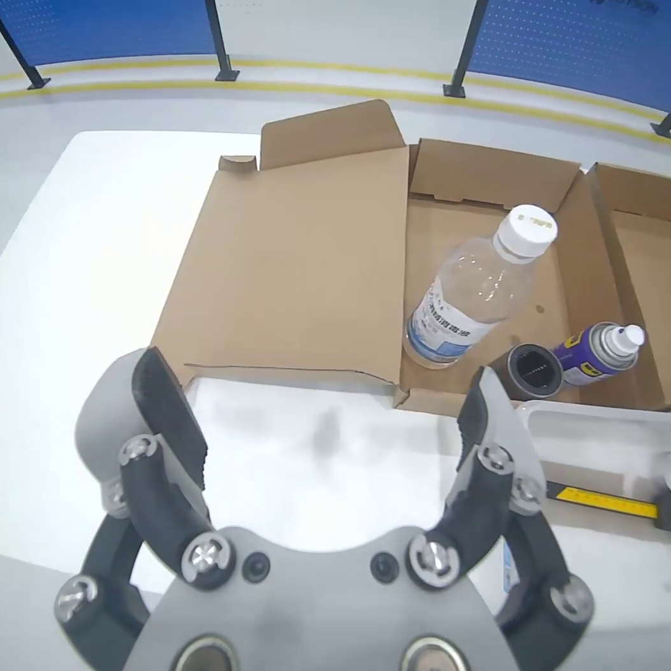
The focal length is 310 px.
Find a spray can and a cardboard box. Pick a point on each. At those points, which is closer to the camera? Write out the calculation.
Spray can: at (606, 348), depth ≈ 23.5 cm
Cardboard box: at (310, 256), depth ≈ 34.0 cm
Depths: 23.5 < 34.0
Closer: spray can
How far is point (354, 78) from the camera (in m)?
1.865
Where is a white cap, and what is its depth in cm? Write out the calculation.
Position in the image: (526, 231)
Edge pixels: (507, 257), (544, 210)
Size in the image = √((544 - 507)² + (257 - 210)²) = 60 px
Actual size ≈ 3.4 cm
Distance from the camera = focal length · actual size / size in the image = 310 · 3.4 / 60 = 17.6 cm
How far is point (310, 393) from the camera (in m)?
0.324
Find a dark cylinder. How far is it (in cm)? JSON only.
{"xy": [529, 371], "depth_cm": 27.6}
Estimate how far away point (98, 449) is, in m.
0.088
